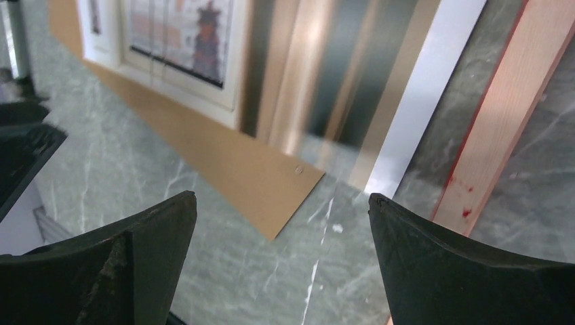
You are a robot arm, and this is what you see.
Measured from the camera, pixel x=401, y=298 is 10.5 centimeters away.
As far as I can tell, pixel x=22, y=55 is 33.5 centimeters from the camera.
In this image, the depth of pixel x=332, y=99 is roughly 16.6 centimeters.
Measured from the camera, pixel x=78, y=217 is 45.0 centimeters away.
